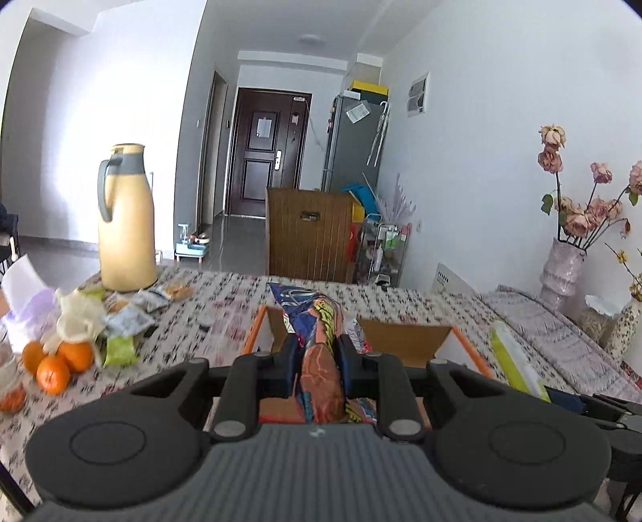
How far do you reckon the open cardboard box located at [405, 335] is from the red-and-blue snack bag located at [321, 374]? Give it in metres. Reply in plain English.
Between the open cardboard box located at [405, 335] and the red-and-blue snack bag located at [321, 374], the distance is 0.41 m.
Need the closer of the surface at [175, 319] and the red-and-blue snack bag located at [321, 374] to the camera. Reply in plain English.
Comparing the surface at [175, 319] and the red-and-blue snack bag located at [321, 374], the smaller distance from the camera belongs to the red-and-blue snack bag located at [321, 374].
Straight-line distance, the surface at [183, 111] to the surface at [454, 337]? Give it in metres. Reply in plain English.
The distance of the surface at [183, 111] from the surface at [454, 337] is about 2.82 m.
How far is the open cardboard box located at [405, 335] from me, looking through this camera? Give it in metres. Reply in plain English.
The open cardboard box located at [405, 335] sits 0.49 m from the camera.
